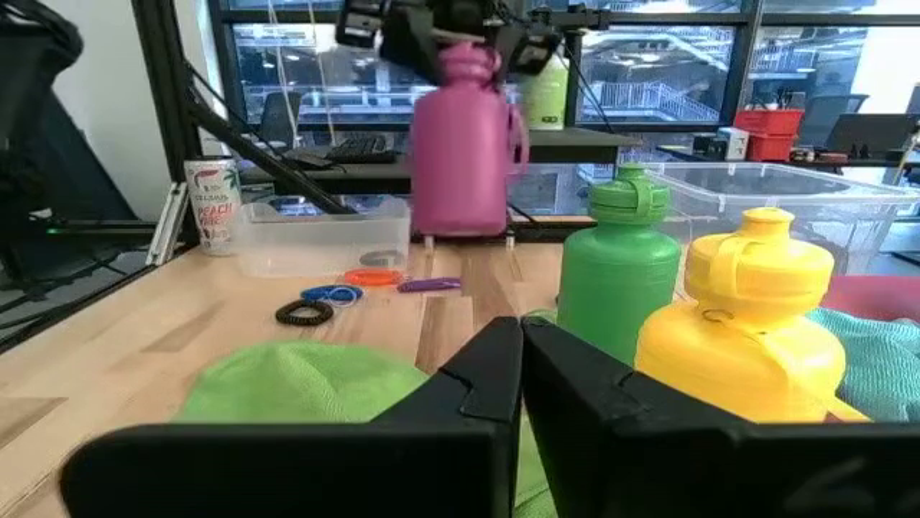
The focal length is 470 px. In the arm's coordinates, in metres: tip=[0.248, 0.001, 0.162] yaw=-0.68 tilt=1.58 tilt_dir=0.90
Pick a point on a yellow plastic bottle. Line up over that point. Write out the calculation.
Yellow plastic bottle: pixel (733, 347)
Going straight down, the gripper lands: below the image
Offset right in the image: about 0.090 m
Offset up in the image: about 0.056 m
Image right, in the arm's axes = (cos(yaw), sin(yaw)) = (cos(-0.68), sin(-0.68)) = (0.778, -0.629)
Image up, in the arm's axes = (-sin(yaw), cos(yaw)) = (0.629, 0.778)
Move = offset right * image right + offset up * image up = 0.090 * (0.778, -0.629) + 0.056 * (0.629, 0.778) = (0.105, -0.013) m
Goal = tip + move = (0.248, 0.001) + (0.105, -0.013) = (0.353, -0.012) m
Distance to move = sqrt(0.105^2 + (-0.013)^2) = 0.106 m
Lined up before the move (within 0.02 m)? 0.106 >= 0.02, so no
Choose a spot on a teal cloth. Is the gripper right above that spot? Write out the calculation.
Teal cloth: pixel (880, 387)
Going straight down, the gripper lands: below the image
Offset right in the image: about 0.209 m
Offset up in the image: about 0.112 m
Image right, in the arm's axes = (cos(yaw), sin(yaw)) = (cos(-0.68), sin(-0.68)) = (0.778, -0.629)
Image up, in the arm's axes = (-sin(yaw), cos(yaw)) = (0.629, 0.778)
Move = offset right * image right + offset up * image up = 0.209 * (0.778, -0.629) + 0.112 * (0.629, 0.778) = (0.233, -0.044) m
Goal = tip + move = (0.248, 0.001) + (0.233, -0.044) = (0.481, -0.043) m
Distance to move = sqrt(0.233^2 + (-0.044)^2) = 0.237 m
Lined up (within 0.02 m)? 0.237 >= 0.02, so no
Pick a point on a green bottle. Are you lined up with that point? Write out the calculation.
Green bottle: pixel (621, 258)
Going straight down, the gripper lands: below the image
Offset right in the image: about 0.087 m
Offset up in the image: about 0.174 m
Image right, in the arm's axes = (cos(yaw), sin(yaw)) = (cos(-0.68), sin(-0.68)) = (0.778, -0.629)
Image up, in the arm's axes = (-sin(yaw), cos(yaw)) = (0.629, 0.778)
Move = offset right * image right + offset up * image up = 0.087 * (0.778, -0.629) + 0.174 * (0.629, 0.778) = (0.177, 0.081) m
Goal = tip + move = (0.248, 0.001) + (0.177, 0.081) = (0.425, 0.082) m
Distance to move = sqrt(0.177^2 + 0.081^2) = 0.195 m
Lined up (within 0.02 m)? 0.195 >= 0.02, so no
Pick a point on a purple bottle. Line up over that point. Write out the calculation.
Purple bottle: pixel (467, 127)
Going straight down, the gripper lands: below the image
Offset right in the image: about -0.006 m
Offset up in the image: about 0.275 m
Image right, in the arm's axes = (cos(yaw), sin(yaw)) = (cos(-0.68), sin(-0.68)) = (0.778, -0.629)
Image up, in the arm's axes = (-sin(yaw), cos(yaw)) = (0.629, 0.778)
Move = offset right * image right + offset up * image up = -0.006 * (0.778, -0.629) + 0.275 * (0.629, 0.778) = (0.168, 0.218) m
Goal = tip + move = (0.248, 0.001) + (0.168, 0.218) = (0.416, 0.219) m
Distance to move = sqrt(0.168^2 + 0.218^2) = 0.275 m
Lined up before the move (within 0.02 m)? 0.275 >= 0.02, so no
